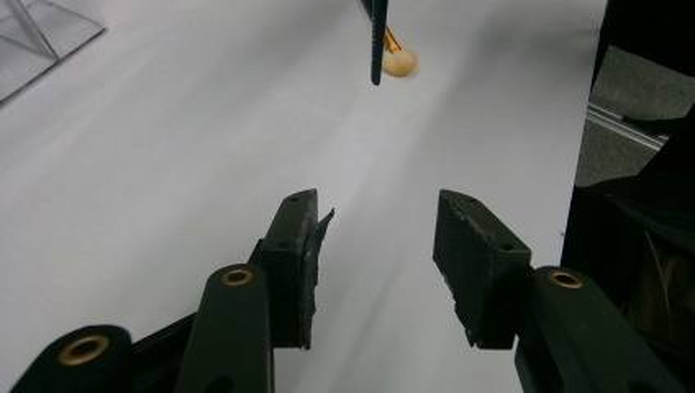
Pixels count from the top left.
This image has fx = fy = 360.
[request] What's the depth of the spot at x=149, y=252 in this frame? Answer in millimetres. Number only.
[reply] 170
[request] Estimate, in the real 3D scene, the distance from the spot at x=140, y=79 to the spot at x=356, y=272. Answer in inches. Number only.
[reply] 7.2
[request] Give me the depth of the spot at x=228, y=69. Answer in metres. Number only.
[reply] 0.238
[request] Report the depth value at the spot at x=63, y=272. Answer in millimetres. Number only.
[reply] 161
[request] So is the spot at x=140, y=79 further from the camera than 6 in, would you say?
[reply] yes
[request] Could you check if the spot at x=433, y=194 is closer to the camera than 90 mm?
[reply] no
